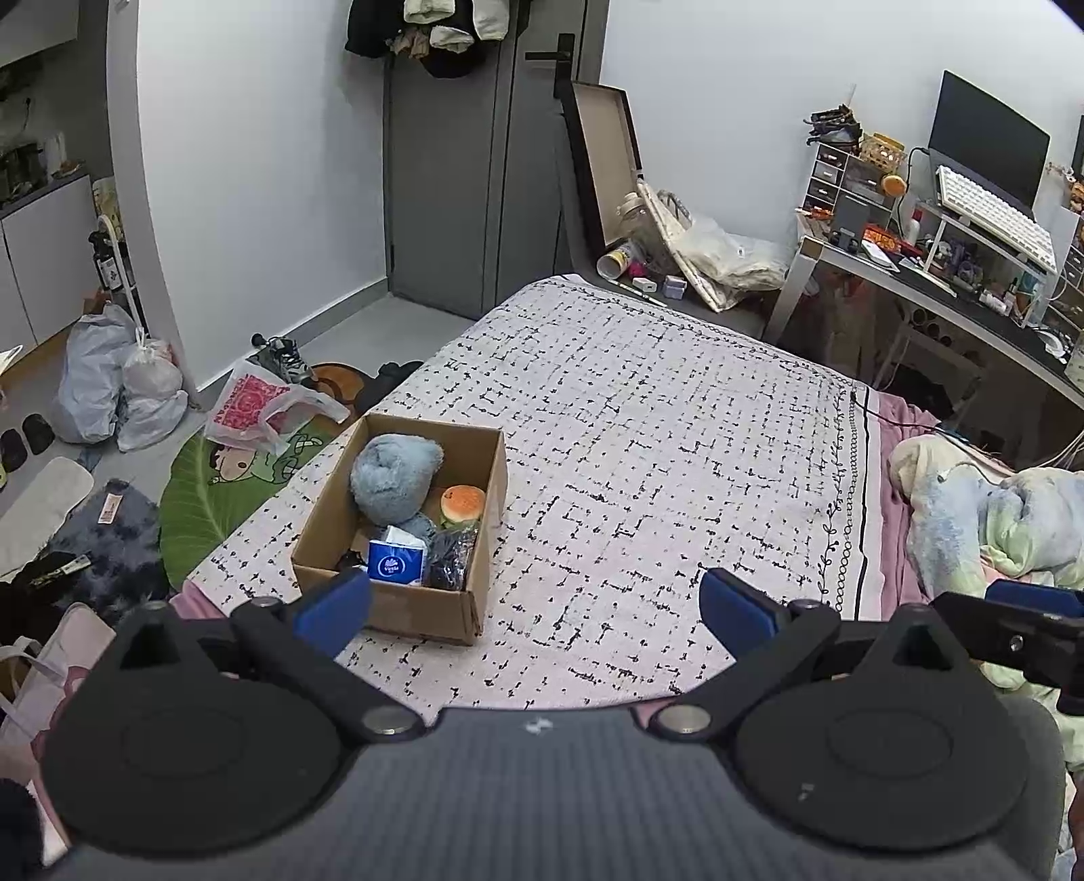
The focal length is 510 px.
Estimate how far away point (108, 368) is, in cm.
106.6
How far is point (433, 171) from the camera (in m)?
1.521
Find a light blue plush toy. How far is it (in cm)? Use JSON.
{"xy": [393, 472], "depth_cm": 46.6}
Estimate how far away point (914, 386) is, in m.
1.083
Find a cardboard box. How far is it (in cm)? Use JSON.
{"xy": [453, 616], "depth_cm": 38.4}
